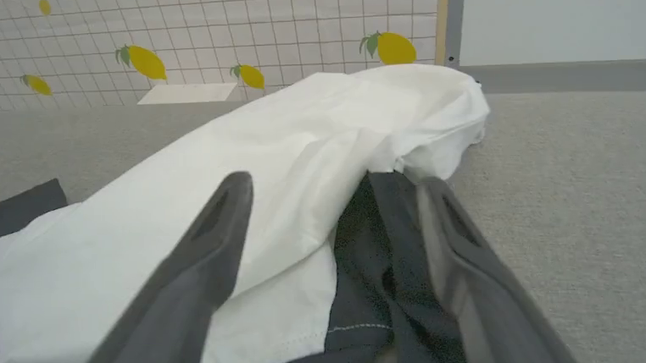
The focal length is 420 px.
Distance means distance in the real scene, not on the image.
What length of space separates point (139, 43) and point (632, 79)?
3.903 ft

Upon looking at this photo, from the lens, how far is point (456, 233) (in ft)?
0.297

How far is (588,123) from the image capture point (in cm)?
33.6

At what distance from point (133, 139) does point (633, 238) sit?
0.394 m

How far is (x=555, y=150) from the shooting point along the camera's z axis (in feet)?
1.025

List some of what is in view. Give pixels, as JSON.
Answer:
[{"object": "dark crumpled sleeve", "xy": [387, 266]}, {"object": "white mound", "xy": [303, 131]}]

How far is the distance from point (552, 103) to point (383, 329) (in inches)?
11.00

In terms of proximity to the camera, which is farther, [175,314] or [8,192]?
[8,192]

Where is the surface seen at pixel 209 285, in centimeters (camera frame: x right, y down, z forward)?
(-2.2, 2.0, 8.1)

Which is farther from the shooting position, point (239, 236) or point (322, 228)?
point (322, 228)

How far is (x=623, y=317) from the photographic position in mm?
204

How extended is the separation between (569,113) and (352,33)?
581 millimetres

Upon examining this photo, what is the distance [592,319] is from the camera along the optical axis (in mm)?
206

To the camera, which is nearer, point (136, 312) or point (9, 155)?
point (136, 312)

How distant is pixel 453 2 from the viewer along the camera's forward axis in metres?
0.940

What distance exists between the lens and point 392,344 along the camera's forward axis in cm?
20.6

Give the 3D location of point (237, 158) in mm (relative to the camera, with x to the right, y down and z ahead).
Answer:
(-58, -16, 288)

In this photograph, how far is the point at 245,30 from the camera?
883 millimetres
